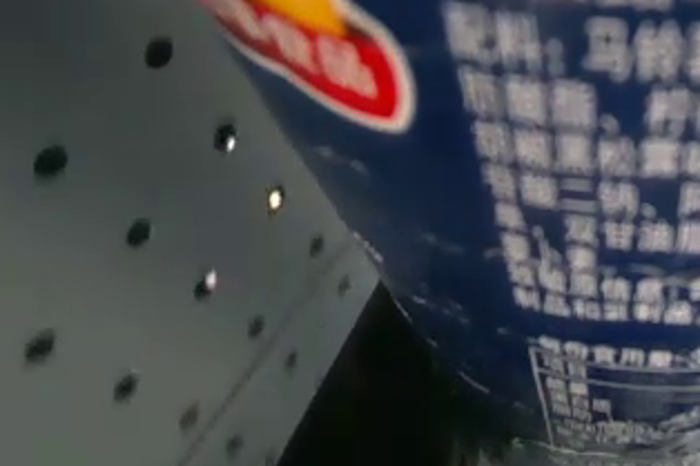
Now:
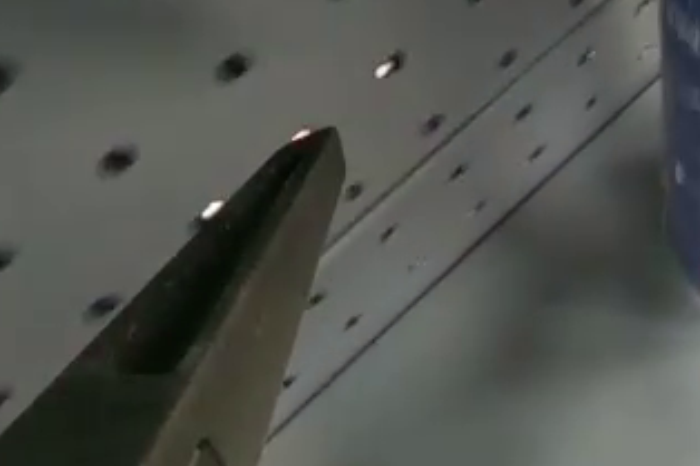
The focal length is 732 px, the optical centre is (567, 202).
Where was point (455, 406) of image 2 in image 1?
out of view
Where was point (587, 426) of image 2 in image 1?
out of view
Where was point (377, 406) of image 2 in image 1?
out of view
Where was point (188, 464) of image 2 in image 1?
on the gripper
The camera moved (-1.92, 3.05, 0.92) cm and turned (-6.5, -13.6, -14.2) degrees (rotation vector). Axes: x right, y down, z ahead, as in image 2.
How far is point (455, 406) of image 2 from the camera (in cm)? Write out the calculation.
In image 1: out of view, so can't triangulate
Depth: about 21.4 cm
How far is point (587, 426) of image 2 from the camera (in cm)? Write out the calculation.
In image 1: out of view, so can't triangulate
Depth: about 20.9 cm
